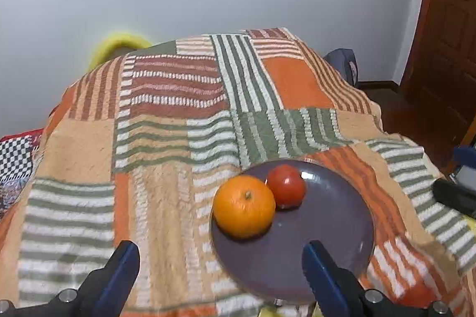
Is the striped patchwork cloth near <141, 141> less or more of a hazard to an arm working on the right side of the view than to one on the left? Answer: less
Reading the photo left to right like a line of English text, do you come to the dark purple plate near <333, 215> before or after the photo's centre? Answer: after
